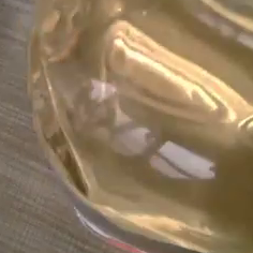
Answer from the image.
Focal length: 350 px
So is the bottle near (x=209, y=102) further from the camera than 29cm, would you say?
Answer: no
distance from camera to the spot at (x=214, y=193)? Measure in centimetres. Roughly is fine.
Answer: 18cm
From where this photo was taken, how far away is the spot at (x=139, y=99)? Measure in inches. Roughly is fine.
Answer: 7in
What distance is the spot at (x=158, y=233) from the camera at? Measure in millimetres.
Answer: 177mm
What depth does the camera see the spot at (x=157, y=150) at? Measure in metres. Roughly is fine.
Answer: 0.18m
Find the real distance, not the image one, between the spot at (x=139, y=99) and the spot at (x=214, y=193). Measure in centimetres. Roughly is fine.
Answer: 6cm
